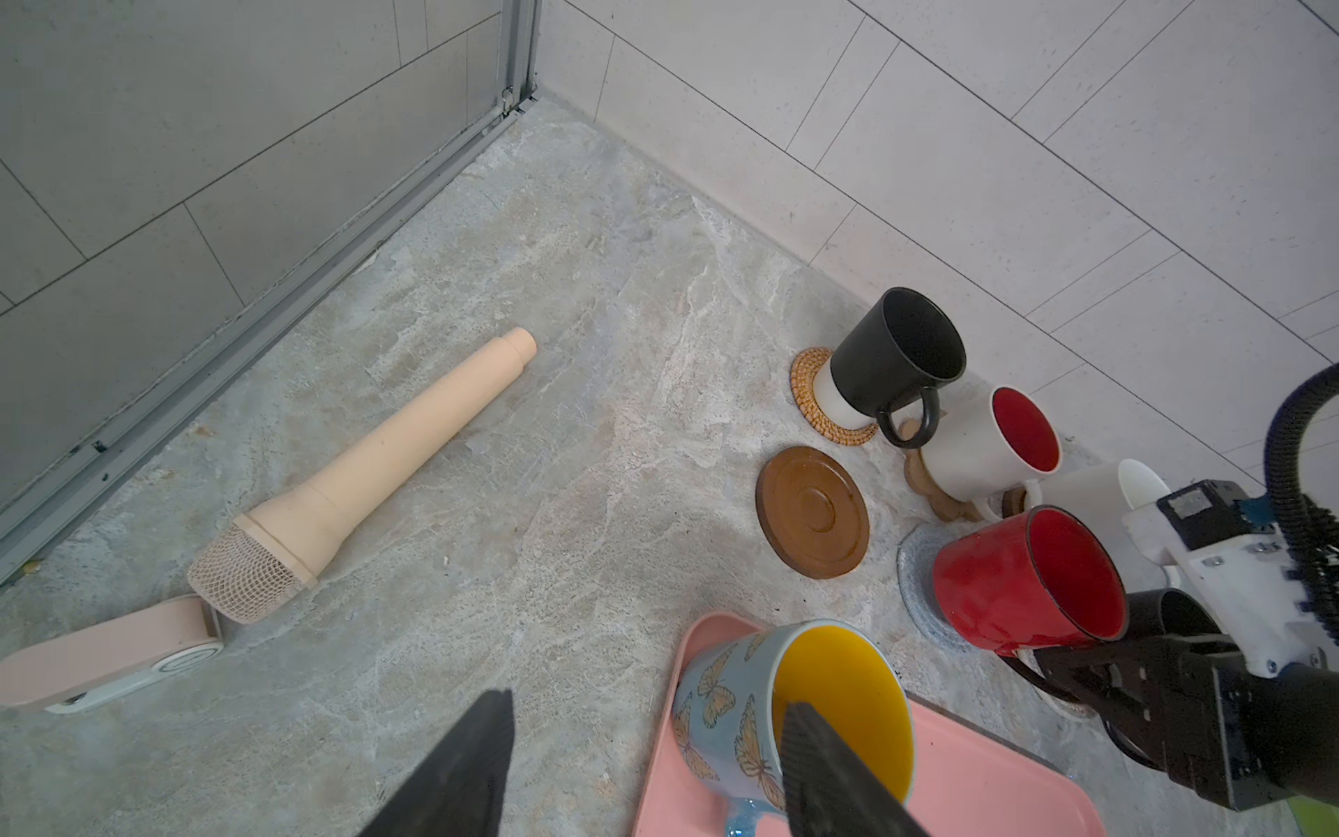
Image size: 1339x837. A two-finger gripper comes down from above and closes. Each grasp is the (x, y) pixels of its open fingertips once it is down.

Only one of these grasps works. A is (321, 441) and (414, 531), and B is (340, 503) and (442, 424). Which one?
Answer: A

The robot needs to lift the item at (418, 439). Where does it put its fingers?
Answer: [[338, 434], [449, 488]]

